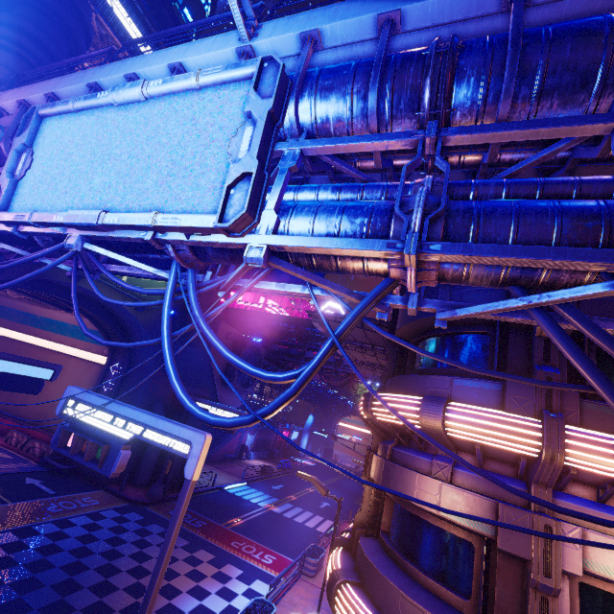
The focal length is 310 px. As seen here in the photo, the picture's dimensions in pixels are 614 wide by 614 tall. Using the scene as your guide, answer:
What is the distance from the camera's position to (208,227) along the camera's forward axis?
4.71 meters

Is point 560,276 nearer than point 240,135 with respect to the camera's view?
Yes

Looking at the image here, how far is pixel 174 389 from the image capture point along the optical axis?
228 inches

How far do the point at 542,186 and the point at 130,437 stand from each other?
10.4 metres

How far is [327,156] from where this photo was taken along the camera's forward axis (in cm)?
624

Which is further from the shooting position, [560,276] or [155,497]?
[155,497]

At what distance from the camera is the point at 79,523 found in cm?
1644

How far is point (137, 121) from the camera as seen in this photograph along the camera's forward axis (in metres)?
6.20

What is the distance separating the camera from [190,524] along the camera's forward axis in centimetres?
1991

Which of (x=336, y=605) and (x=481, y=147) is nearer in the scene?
(x=481, y=147)

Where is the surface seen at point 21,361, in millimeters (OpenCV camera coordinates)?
(-14032, 2665, 15094)

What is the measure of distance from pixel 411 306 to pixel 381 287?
98cm

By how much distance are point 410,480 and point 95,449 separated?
8.15m

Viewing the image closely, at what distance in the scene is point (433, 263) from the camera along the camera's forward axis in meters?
4.71

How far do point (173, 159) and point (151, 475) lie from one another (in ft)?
85.7

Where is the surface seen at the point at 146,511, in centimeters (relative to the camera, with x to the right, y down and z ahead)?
(-1042, 1328, 1991)

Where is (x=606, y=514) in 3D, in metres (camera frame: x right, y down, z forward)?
(5.68, 3.94, 5.82)

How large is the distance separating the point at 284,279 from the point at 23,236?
23.5 feet

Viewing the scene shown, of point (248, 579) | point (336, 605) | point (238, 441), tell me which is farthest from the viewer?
point (238, 441)

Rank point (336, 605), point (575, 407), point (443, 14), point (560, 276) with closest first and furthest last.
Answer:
1. point (560, 276)
2. point (443, 14)
3. point (575, 407)
4. point (336, 605)

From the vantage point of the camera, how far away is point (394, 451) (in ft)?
28.2

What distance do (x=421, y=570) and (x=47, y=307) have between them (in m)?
30.5

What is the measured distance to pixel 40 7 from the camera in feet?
46.9
